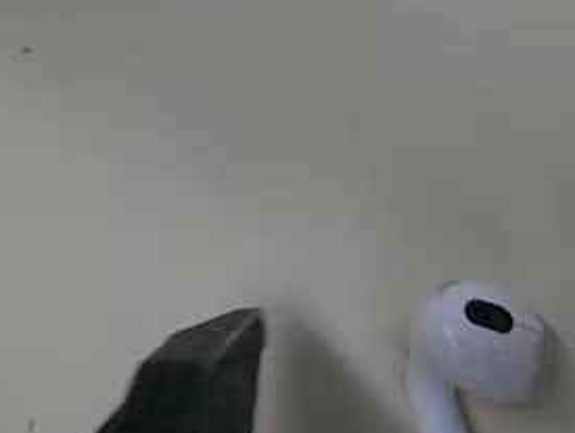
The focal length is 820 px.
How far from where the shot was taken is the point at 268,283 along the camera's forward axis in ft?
0.409

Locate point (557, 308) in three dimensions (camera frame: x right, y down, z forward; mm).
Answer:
(39, 13, 115)

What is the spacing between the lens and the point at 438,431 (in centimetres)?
11.4

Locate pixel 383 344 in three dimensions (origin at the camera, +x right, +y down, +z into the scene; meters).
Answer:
(0.014, 0.019, 0.119)

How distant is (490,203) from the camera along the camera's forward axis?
0.393 feet

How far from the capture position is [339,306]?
122 millimetres

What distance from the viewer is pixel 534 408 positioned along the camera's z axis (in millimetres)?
113

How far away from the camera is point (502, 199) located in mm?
120

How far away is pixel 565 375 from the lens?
0.369 feet

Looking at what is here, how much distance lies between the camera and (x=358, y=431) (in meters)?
0.118

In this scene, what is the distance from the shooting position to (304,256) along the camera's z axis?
12.4cm

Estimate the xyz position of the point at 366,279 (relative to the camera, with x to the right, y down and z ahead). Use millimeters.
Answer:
(12, 9, 122)
